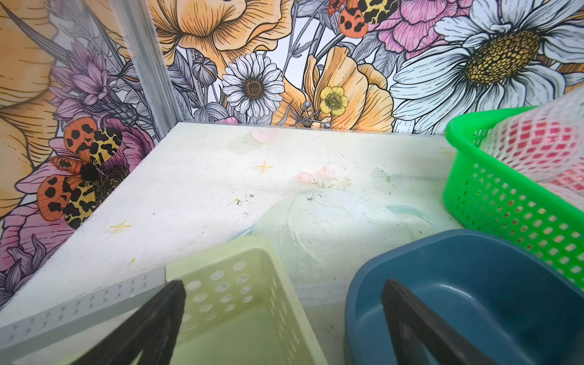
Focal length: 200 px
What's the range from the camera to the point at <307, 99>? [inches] That's 16.5 inches.
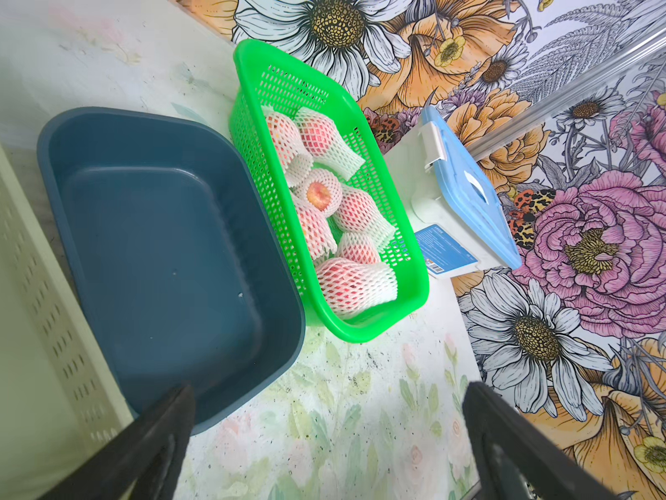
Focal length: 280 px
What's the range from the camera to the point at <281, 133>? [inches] That's 13.9 inches.
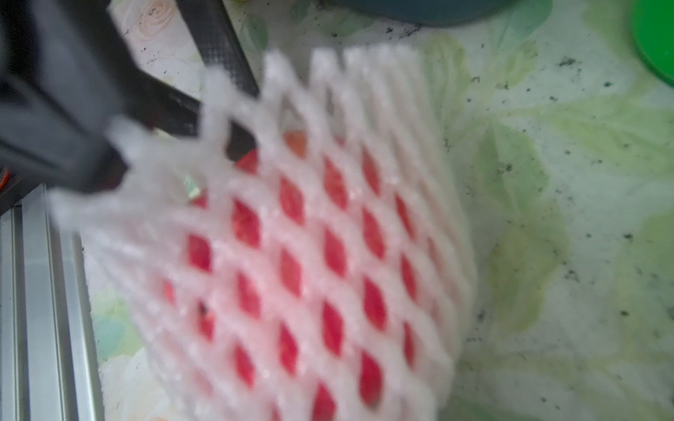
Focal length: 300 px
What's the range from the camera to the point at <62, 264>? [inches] That's 7.1 inches.
